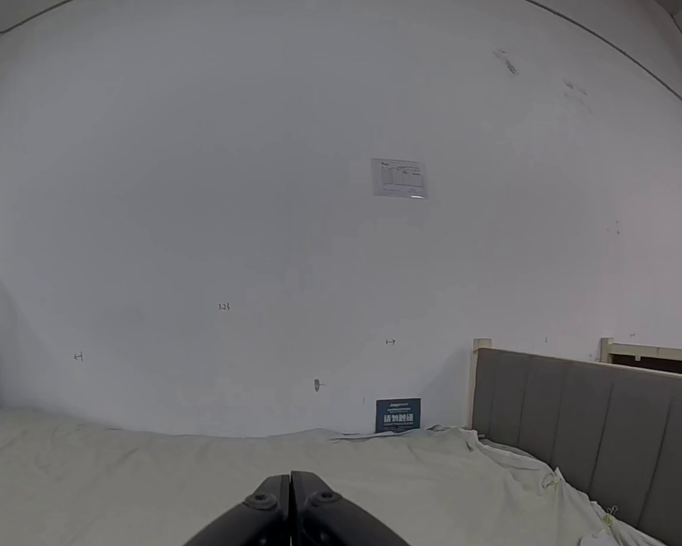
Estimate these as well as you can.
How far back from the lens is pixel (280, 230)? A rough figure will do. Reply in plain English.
The camera depth at pixel (280, 230) is 1.2 m.

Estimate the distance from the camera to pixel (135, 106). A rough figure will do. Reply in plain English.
From the viewpoint of this photo, pixel (135, 106) is 1.2 m away.

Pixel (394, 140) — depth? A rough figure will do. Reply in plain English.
The distance between the camera and pixel (394, 140) comes out to 1.3 m.

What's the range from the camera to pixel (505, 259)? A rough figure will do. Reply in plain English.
The depth of pixel (505, 259) is 1.3 m.

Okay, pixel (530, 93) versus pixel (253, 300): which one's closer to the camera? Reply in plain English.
Of pixel (530, 93) and pixel (253, 300), the lower depth value goes to pixel (253, 300).

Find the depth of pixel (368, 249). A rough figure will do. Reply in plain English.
Measured from the camera, pixel (368, 249) is 1.3 m away.

